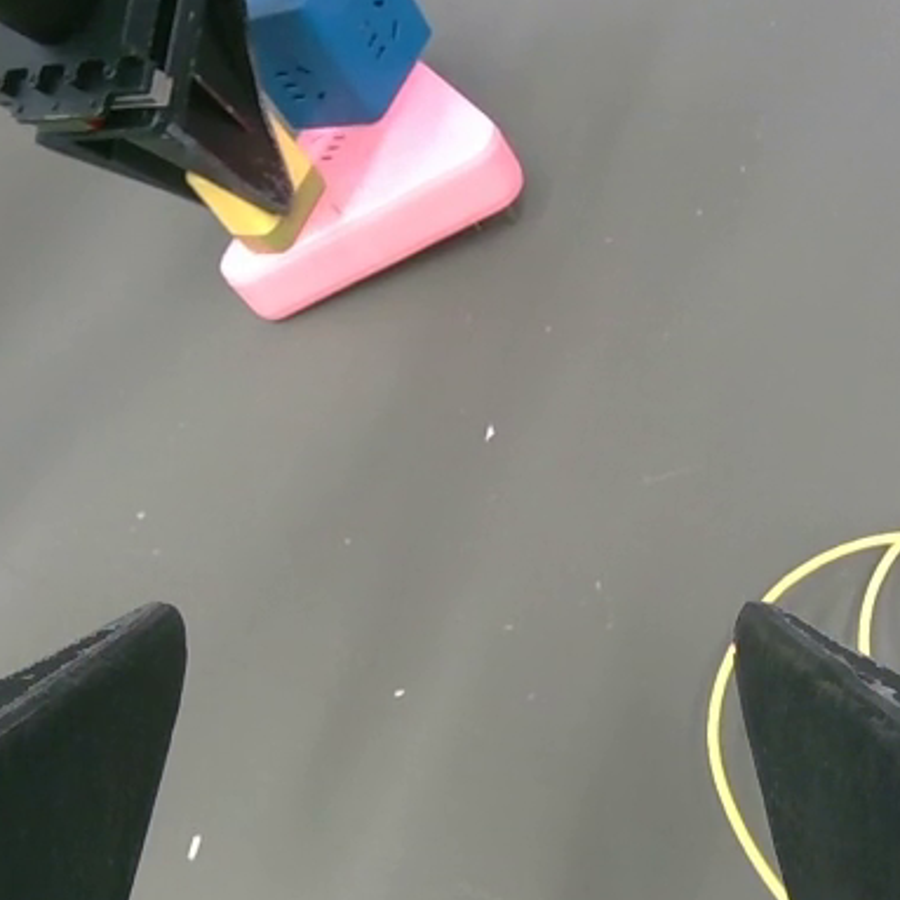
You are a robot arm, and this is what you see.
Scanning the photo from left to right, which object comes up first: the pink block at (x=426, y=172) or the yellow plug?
The yellow plug
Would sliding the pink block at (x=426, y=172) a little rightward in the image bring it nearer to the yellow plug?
No
